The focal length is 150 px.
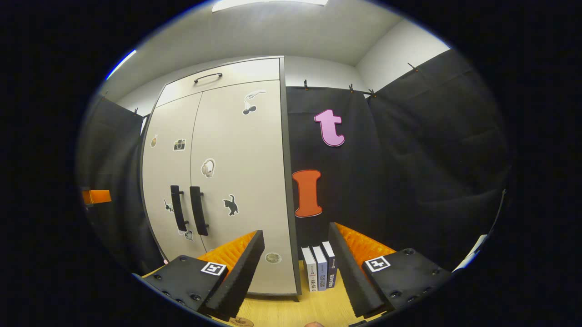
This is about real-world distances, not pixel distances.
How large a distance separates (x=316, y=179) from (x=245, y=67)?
0.789 m

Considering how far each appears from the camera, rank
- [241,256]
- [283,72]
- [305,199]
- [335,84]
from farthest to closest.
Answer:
[335,84] > [305,199] > [283,72] > [241,256]

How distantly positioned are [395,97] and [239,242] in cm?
124.2

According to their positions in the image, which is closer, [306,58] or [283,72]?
[283,72]

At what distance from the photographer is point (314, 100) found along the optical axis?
1.002m

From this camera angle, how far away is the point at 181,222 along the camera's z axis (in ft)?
0.878

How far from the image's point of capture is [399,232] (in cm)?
70.9

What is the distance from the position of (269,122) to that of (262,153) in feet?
0.311

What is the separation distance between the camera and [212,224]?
0.306m

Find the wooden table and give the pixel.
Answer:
(282, 313)

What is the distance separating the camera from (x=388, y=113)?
0.852 metres

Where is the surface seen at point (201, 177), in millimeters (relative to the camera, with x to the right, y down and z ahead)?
(-230, 31, 316)

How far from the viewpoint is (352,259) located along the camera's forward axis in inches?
2.93

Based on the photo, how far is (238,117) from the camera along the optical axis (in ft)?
1.133

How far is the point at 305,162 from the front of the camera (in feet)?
3.028

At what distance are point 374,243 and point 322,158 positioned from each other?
2.849 ft

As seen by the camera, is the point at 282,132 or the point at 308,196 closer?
the point at 282,132

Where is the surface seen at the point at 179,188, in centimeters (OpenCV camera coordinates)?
(-30.7, 6.7, 30.5)
